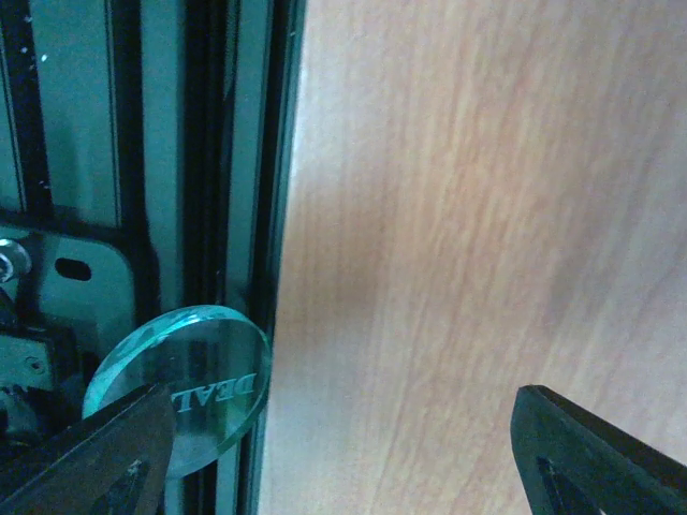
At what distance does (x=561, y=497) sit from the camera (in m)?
0.079

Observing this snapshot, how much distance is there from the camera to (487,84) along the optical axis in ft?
0.305

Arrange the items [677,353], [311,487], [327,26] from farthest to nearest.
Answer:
[311,487] > [677,353] > [327,26]

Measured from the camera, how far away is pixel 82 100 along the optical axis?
10.7 cm

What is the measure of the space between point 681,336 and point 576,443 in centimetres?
6.5

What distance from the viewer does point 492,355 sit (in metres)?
0.118

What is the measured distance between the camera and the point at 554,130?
9.5cm

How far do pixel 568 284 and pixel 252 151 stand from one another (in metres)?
0.095

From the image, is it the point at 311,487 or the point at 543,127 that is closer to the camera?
the point at 543,127

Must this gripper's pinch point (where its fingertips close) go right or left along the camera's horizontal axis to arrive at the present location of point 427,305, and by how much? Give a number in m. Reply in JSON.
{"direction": "right", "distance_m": 0.023}

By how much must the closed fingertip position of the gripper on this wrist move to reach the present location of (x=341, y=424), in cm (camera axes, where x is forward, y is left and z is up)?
(3.7, 0.0, -1.7)

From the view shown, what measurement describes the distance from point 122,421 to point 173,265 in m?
0.057

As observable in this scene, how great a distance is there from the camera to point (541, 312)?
0.111 meters

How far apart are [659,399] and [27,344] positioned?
0.623ft

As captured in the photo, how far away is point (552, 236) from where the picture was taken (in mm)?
104

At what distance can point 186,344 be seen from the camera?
12.6cm

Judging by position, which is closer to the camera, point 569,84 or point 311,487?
point 569,84

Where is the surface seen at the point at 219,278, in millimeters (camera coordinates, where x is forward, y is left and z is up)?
(142, 41, -6)

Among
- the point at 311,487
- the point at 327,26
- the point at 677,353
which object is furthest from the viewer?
the point at 311,487

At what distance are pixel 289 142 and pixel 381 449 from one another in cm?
9.8

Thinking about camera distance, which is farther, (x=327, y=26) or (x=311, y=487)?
(x=311, y=487)

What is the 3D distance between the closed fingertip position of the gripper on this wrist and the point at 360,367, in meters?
0.029

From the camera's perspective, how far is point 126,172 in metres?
0.115

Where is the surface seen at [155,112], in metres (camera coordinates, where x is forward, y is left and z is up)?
(0.107, 0.047, 0.038)

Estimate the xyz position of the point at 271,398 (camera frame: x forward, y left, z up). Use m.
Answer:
(0.130, 0.021, -0.043)

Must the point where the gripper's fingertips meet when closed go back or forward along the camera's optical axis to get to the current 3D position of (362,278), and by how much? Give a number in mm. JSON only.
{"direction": "forward", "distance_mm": 18}

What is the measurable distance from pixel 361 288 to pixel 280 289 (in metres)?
0.022
